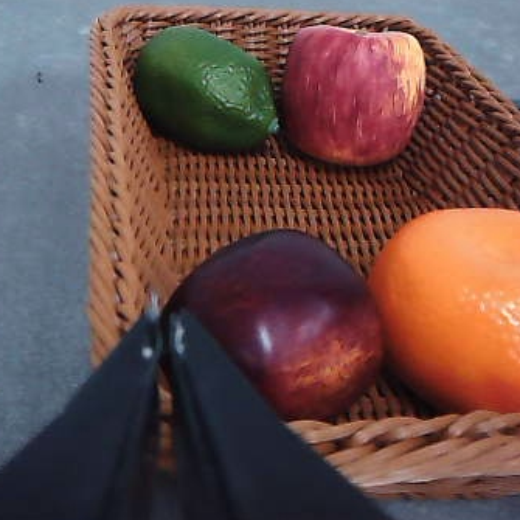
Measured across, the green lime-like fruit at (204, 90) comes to 2 inches.
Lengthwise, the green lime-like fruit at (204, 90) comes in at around 3 inches.
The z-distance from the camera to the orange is 8 inches.
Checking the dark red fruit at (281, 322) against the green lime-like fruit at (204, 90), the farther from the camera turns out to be the green lime-like fruit.
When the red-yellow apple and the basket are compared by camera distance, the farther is the red-yellow apple.
